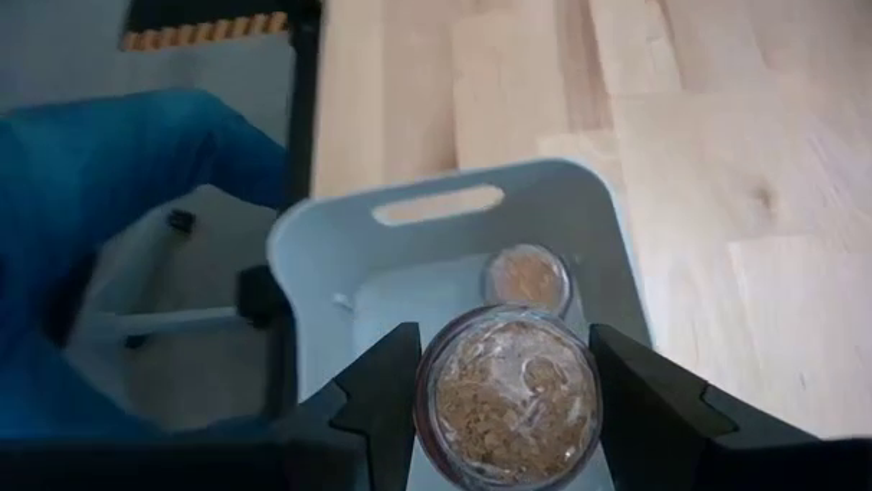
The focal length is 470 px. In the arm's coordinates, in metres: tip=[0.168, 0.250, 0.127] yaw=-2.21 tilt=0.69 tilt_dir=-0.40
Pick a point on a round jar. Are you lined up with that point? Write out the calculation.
Round jar: at (507, 412)
Where the gripper would land if lowered vertically: (506, 339)
Offset right in the picture ≈ 0.002 m
Offset up in the picture ≈ -0.016 m
Picture right, in the arm's axes = (cos(yaw), sin(yaw)) = (cos(-2.21), sin(-2.21)) = (-0.597, -0.803)
Picture up, in the arm's axes = (-sin(yaw), cos(yaw)) = (0.803, -0.597)
Move = offset right * picture right + offset up * picture up = 0.002 * (-0.597, -0.803) + (-0.016) * (0.803, -0.597) = (-0.014, 0.008) m
Goal = tip + move = (0.168, 0.250) + (-0.014, 0.008) = (0.154, 0.258) m
Length of the move = sqrt((-0.014)^2 + 0.008^2) = 0.016 m
Lined up (within 0.02 m)? 0.016 < 0.02, so yes
